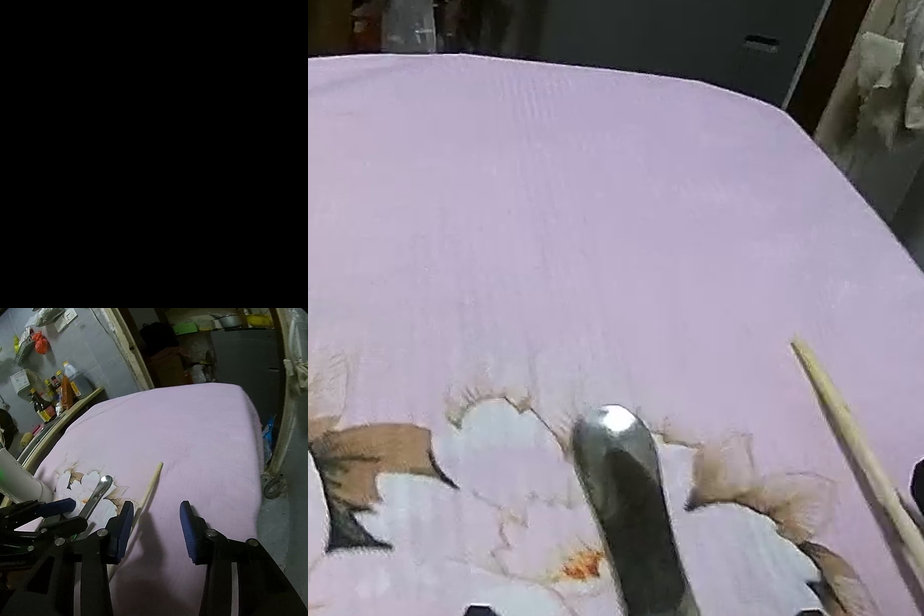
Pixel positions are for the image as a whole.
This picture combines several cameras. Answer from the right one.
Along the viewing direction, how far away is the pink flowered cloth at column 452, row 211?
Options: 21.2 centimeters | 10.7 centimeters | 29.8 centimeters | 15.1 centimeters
21.2 centimeters
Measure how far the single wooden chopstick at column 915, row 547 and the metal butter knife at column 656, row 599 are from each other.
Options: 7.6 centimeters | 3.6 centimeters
7.6 centimeters
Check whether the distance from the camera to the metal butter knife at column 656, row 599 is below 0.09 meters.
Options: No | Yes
No
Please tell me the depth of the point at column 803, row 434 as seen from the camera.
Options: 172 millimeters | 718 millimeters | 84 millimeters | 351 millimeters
172 millimeters
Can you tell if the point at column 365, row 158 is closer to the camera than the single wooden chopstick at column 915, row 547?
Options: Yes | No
No
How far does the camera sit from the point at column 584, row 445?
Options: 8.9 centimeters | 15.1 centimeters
15.1 centimeters
